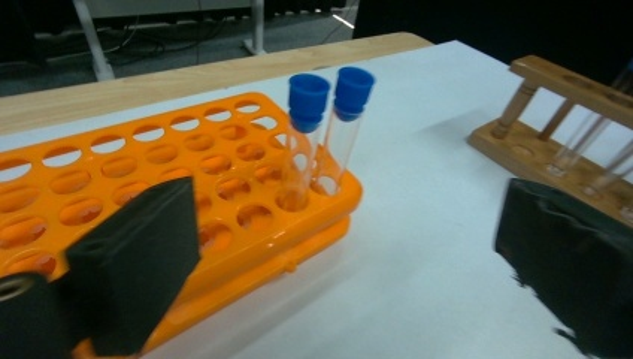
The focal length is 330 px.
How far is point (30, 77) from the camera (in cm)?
139.0
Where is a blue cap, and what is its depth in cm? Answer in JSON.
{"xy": [308, 86], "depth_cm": 12.8}
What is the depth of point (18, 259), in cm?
13.3
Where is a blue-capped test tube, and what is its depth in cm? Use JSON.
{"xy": [354, 83], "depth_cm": 13.6}
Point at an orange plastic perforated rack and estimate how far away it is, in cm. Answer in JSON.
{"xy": [70, 177], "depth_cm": 16.7}
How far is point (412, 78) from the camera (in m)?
0.409
